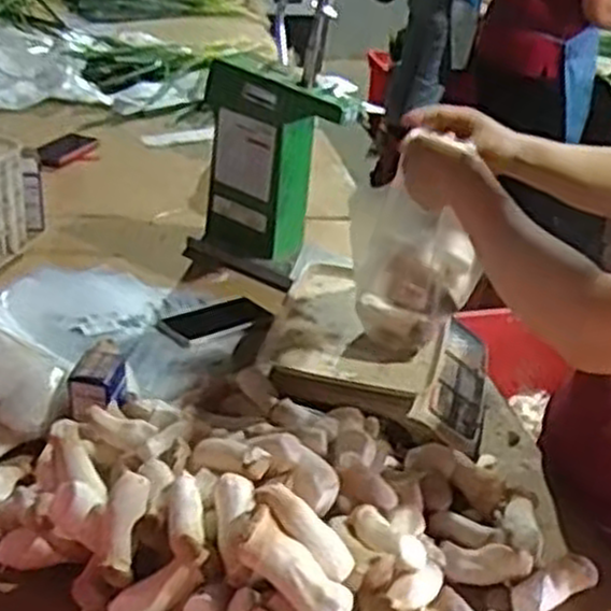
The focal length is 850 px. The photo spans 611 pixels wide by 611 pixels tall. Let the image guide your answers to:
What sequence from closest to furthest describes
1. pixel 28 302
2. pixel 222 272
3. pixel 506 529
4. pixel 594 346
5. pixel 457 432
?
pixel 594 346 → pixel 506 529 → pixel 457 432 → pixel 28 302 → pixel 222 272

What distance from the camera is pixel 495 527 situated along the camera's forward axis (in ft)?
2.893

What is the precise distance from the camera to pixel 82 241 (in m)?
1.369

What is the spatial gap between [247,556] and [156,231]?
852 millimetres

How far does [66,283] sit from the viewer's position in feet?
4.084

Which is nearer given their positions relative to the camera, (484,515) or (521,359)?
(484,515)

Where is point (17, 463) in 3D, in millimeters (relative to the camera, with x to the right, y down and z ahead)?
(-314, 172, 910)

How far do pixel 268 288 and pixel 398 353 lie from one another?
1.138 ft

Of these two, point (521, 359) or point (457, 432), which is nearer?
point (457, 432)

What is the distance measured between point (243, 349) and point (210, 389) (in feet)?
0.499

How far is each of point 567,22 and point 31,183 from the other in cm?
189.7

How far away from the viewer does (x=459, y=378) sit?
1086mm

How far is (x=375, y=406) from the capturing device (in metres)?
1.015

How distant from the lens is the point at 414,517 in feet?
2.520

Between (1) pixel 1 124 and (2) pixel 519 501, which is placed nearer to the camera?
(2) pixel 519 501

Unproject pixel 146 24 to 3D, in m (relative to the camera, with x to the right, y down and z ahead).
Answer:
(-0.419, -0.730, 2.375)

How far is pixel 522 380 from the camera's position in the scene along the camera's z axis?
6.344ft

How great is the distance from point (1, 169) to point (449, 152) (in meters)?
0.664

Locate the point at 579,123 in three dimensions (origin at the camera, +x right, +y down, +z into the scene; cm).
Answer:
(86.4, -56.3, 281.4)

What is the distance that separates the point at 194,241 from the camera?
1.415 meters

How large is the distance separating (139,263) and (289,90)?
35.5 cm

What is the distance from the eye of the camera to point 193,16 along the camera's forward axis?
2.495m

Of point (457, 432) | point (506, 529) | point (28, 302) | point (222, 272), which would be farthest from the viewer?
point (222, 272)
